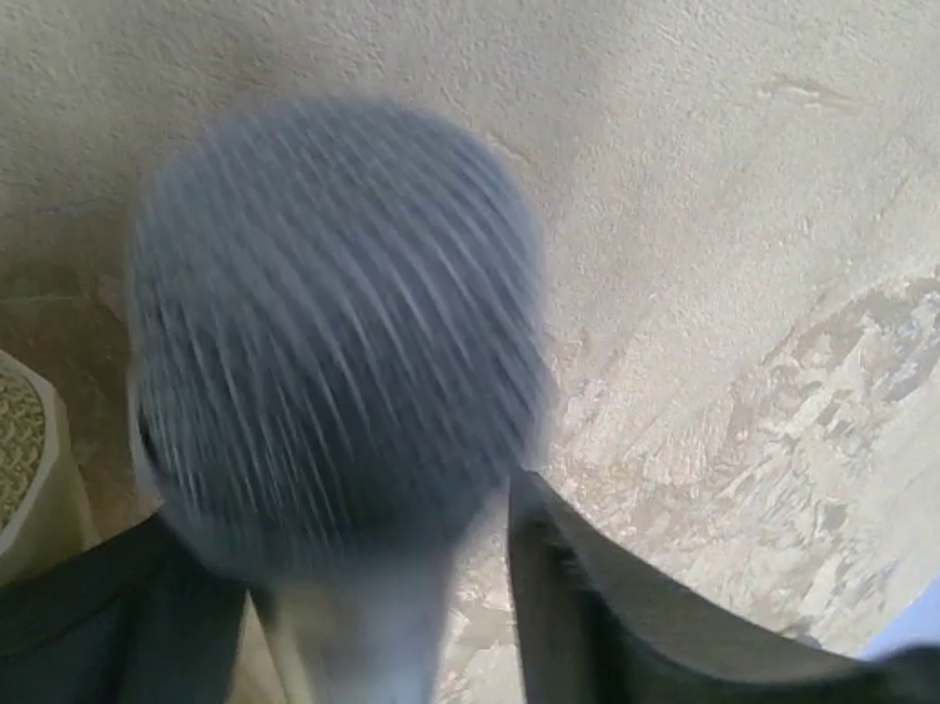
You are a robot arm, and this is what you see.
Where in the image do you see the grey microphone, and how far from the camera (in m)? Write 'not visible' for anything that's not in the picture.
(342, 331), 0.10 metres
